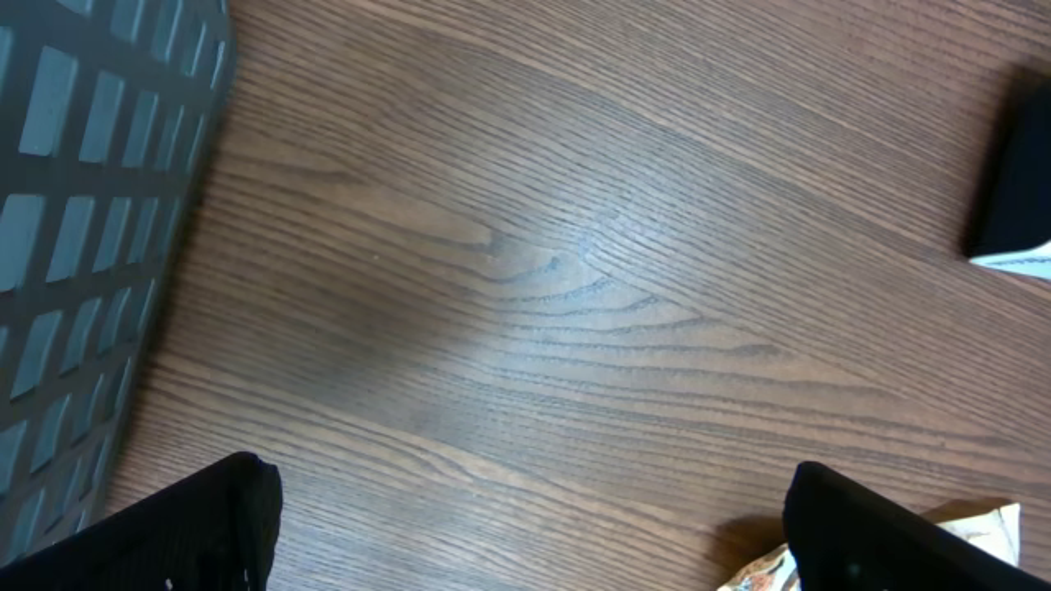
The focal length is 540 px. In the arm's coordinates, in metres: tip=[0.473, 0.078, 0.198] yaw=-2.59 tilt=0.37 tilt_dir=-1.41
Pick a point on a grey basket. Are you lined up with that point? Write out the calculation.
Grey basket: pixel (115, 64)
Going straight down, the gripper lands at: (470, 316)
Offset right in the picture ≈ -0.105 m
Offset up in the picture ≈ 0.091 m
Picture right, in the arm's axes = (cos(yaw), sin(yaw)) = (cos(-2.59), sin(-2.59)) = (-0.852, -0.524)
Picture up, in the arm's axes = (-sin(yaw), cos(yaw)) = (0.524, -0.852)
Move = offset right × picture right + offset up × picture up = -0.105 × (-0.852, -0.524) + 0.091 × (0.524, -0.852) = (0.137, -0.023) m
New position = tip + move = (0.473, 0.078) + (0.137, -0.023) = (0.610, 0.055) m
Distance to move = √(0.137² + (-0.023)²) = 0.139 m
Lined up (within 0.02 m)? 0.139 ≥ 0.02, so no
